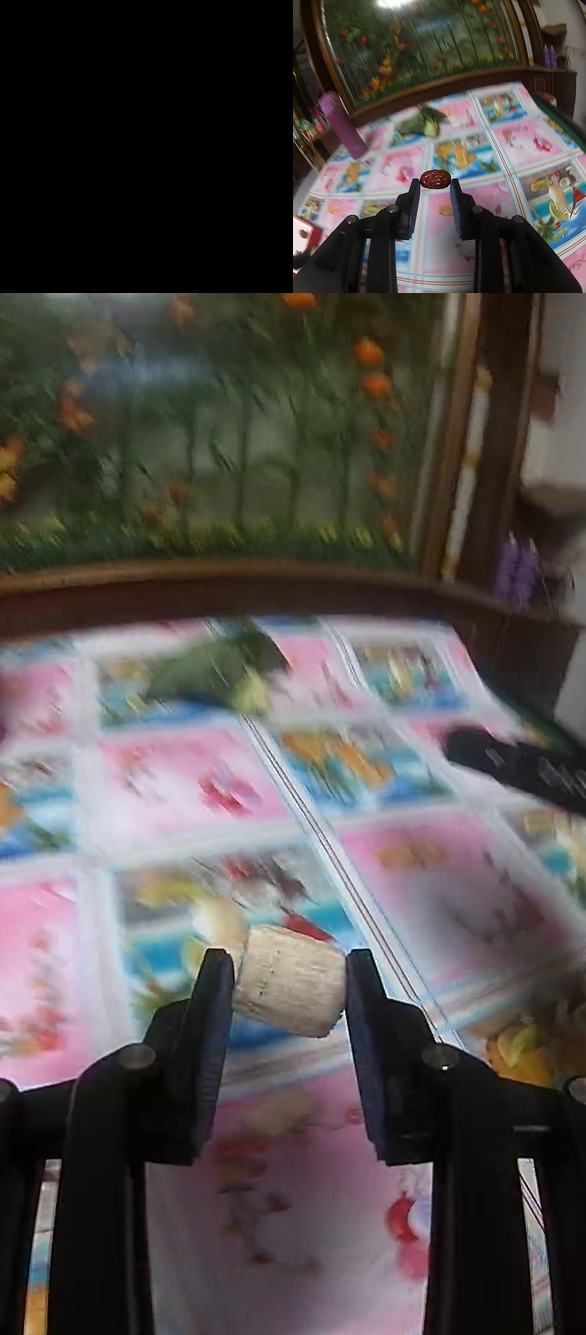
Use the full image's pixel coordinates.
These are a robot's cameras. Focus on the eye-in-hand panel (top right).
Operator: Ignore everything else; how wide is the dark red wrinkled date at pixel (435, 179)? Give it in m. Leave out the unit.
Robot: 0.018
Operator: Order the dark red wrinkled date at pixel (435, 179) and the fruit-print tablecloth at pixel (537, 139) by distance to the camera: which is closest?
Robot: dark red wrinkled date
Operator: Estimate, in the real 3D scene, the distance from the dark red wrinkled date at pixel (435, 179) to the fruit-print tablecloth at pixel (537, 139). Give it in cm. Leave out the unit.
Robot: 24.6
